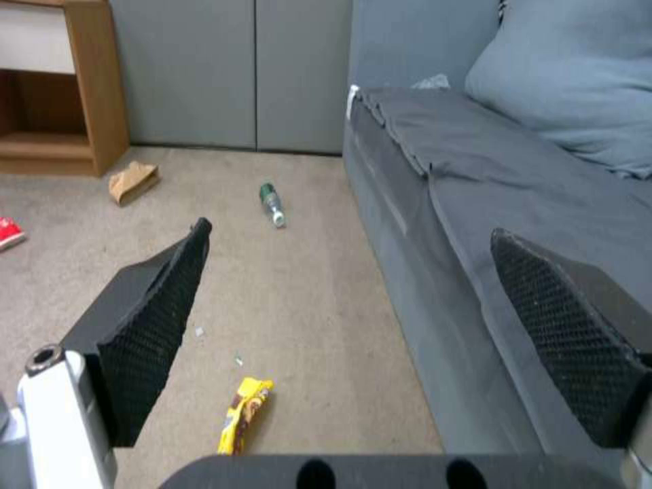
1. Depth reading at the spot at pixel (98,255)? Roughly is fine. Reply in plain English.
It's 0.85 m away.
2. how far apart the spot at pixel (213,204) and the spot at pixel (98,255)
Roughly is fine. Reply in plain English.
I get 0.35 m.
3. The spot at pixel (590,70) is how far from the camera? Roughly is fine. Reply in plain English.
0.74 m from the camera.
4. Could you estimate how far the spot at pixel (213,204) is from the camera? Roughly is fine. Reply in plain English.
Somewhere near 1.10 m.
